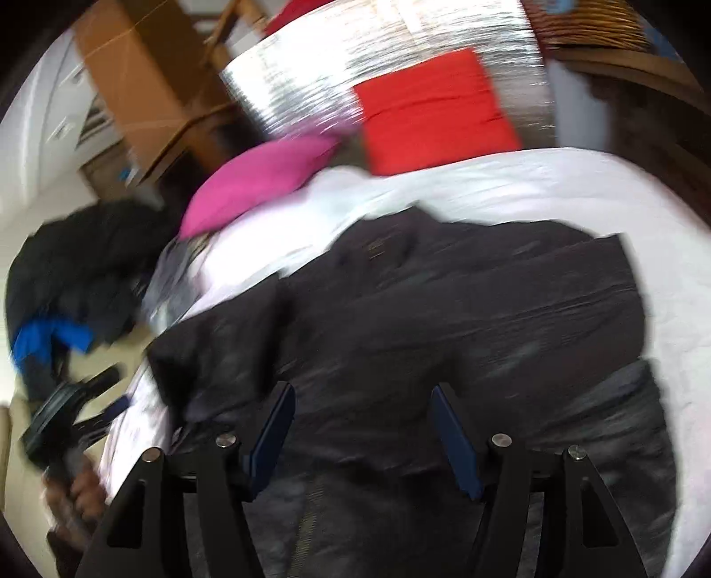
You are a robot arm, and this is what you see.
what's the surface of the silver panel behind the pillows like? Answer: shiny and crinkled, like foil
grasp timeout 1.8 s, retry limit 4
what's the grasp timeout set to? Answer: The grasp timeout is 1.8 s.
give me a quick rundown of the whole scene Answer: A dark garment is spread out on a bed with a white cover, with pink and red pillows behind it. Black gripper jaws come in from the bottom, and a hand holding another black device shows at the lower left. More dark fabric is bundled up on the left side.
need distance the white sheet at (555, 187) to the large black jacket at (444, 311)
Measure in cm. Answer: 32.2
Tell me how far into the scene the large black jacket at (444, 311) sits, measured from the camera. Measure in cm. Answer: 24.1
Compute the depth of the red pillow at (436, 111) in camera coordinates. Measure in cm. Answer: 53.1
